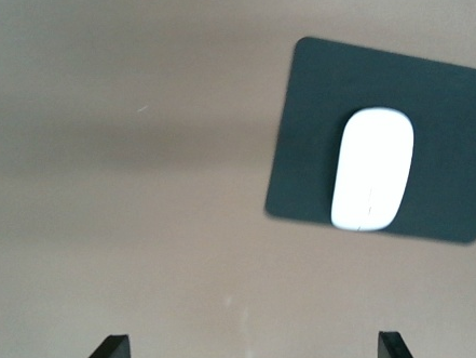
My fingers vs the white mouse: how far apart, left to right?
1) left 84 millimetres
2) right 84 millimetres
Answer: 2)
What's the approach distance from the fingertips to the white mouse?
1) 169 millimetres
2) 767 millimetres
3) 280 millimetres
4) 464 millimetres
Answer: 1)
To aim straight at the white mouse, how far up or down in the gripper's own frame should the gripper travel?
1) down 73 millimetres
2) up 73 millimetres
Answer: 2)
